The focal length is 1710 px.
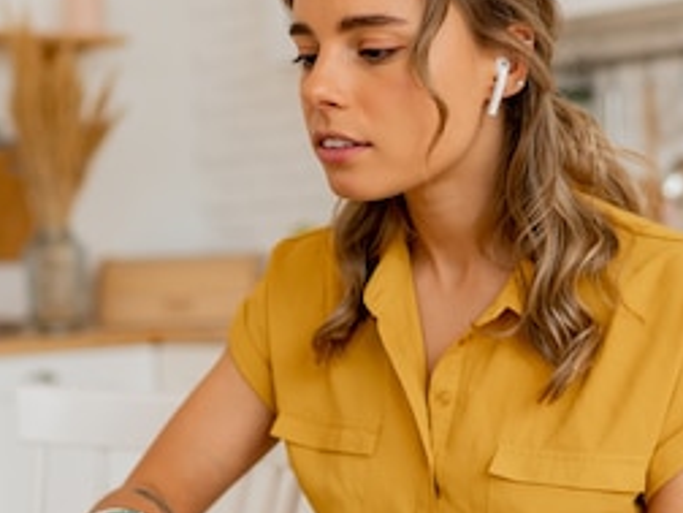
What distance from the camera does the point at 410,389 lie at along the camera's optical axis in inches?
61.4

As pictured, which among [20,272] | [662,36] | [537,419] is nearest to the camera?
[537,419]

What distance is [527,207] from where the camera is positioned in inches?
62.3

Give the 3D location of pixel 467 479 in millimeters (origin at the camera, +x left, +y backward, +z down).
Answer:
(-112, -1503, 197)

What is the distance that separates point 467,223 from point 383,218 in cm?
10

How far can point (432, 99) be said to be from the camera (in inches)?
60.1

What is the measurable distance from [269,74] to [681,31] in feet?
4.22

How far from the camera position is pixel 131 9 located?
4615 millimetres

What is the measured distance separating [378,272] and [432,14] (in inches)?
10.3

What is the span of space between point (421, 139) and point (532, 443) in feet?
0.94

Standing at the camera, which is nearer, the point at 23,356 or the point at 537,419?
the point at 537,419

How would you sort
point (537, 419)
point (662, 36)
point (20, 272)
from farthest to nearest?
1. point (20, 272)
2. point (662, 36)
3. point (537, 419)

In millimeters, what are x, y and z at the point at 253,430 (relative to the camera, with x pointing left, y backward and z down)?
(90, -1743, 178)

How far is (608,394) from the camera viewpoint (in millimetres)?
1440

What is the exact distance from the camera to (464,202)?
1632 mm

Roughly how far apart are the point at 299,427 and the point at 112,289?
266 centimetres

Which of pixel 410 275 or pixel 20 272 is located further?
pixel 20 272

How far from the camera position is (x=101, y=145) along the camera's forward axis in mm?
4504

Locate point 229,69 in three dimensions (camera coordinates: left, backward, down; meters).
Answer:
(0.30, -4.64, -0.50)

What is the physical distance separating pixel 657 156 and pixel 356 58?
2240 millimetres

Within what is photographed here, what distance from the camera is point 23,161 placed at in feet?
13.5

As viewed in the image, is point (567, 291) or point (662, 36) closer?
point (567, 291)

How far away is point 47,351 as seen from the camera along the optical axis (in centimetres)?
374
